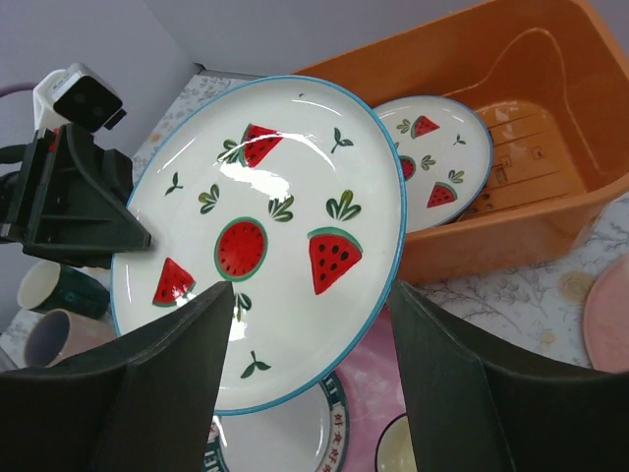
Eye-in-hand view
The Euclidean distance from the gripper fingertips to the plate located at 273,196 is 4 inches.
